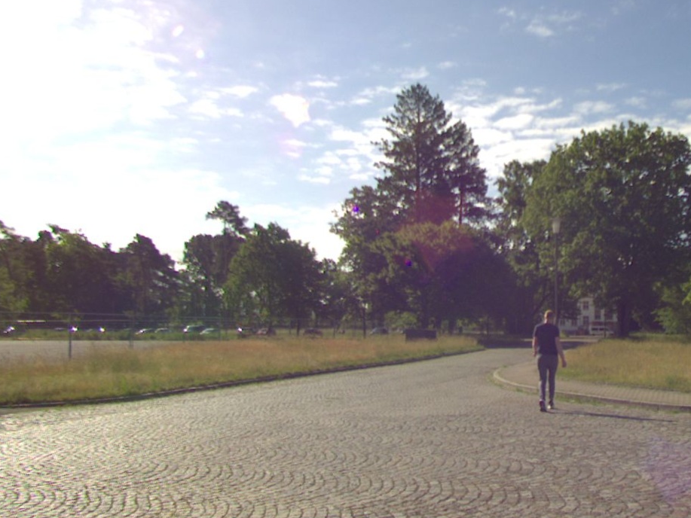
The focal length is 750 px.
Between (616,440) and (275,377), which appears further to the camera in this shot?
(275,377)

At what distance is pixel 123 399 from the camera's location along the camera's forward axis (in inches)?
719

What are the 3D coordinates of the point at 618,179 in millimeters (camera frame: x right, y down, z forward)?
(20990, -6012, 56094)

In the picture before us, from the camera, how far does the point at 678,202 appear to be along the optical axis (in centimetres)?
6227

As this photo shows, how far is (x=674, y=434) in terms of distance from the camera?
10.4m

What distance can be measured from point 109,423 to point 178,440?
10.2 feet

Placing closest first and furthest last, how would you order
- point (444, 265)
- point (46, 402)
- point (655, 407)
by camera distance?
point (655, 407), point (46, 402), point (444, 265)

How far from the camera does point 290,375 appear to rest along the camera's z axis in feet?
86.3

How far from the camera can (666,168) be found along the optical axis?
56.4 m

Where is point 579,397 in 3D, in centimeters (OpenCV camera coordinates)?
(545, 312, 1679)

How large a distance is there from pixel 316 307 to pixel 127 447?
63797 millimetres

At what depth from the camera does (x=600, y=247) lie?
198 ft

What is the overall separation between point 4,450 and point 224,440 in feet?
9.27

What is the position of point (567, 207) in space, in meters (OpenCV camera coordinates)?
(16.88, -3.87, 55.89)

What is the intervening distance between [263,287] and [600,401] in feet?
212

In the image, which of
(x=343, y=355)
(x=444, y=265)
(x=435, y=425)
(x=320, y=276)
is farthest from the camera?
(x=320, y=276)

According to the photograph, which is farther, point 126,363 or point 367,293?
point 367,293

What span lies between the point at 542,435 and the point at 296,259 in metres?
64.9

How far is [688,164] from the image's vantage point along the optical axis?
58.9 metres

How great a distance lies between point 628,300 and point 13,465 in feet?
183

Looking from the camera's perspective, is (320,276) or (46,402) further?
(320,276)

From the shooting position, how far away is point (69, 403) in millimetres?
17225

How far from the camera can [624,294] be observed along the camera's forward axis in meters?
59.4
